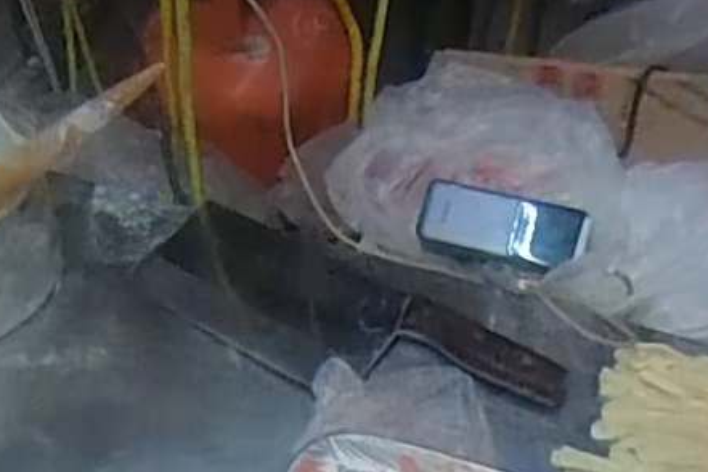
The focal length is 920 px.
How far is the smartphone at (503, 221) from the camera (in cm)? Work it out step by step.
Edges: (420, 212), (585, 247)
Real span across the line of sight ≈ 13.5 cm
Span in pixels = √((585 − 420)² + (247 − 212)²) = 169 px
Depth = focal length × real span / span in pixels = 920 × 13.5 / 169 = 73.5 cm
